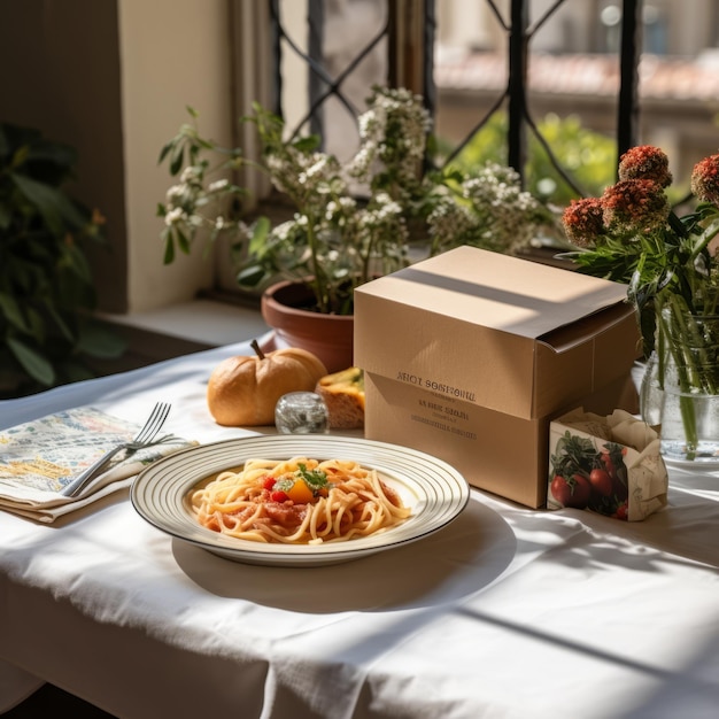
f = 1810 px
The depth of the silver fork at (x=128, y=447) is 1.6 metres.
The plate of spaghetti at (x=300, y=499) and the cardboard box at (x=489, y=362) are 0.2 metres apart.
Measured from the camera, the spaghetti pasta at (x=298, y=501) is 1.5 metres away.
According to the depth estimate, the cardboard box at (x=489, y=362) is 1.5 metres from the camera.
